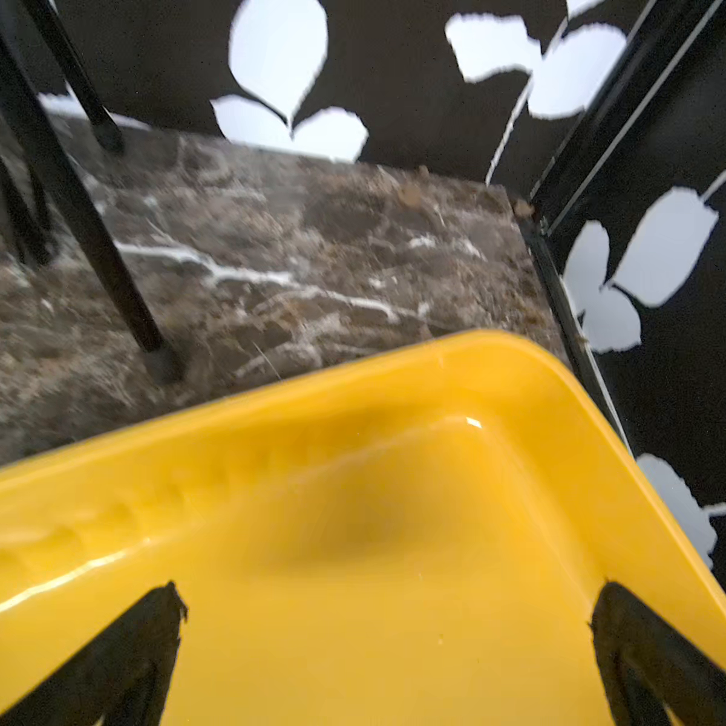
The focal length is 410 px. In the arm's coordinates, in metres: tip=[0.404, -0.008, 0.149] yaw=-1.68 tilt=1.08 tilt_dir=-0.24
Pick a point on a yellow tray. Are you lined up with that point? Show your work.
Yellow tray: pixel (243, 409)
Where the gripper would land, going straight down: (313, 639)
Offset right in the image: about -0.046 m
Offset up in the image: about 0.071 m
Image right, in the arm's axes = (cos(yaw), sin(yaw)) = (cos(-1.68), sin(-1.68)) = (-0.109, -0.994)
Image up, in the arm's axes = (-sin(yaw), cos(yaw)) = (0.994, -0.109)
Move = offset right * image right + offset up * image up = -0.046 * (-0.109, -0.994) + 0.071 * (0.994, -0.109) = (0.076, 0.038) m
New position = tip + move = (0.404, -0.008) + (0.076, 0.038) = (0.480, 0.030) m
Length of the move = sqrt(0.076^2 + 0.038^2) = 0.085 m
Lined up (within 0.02 m)? 0.085 >= 0.02, so no
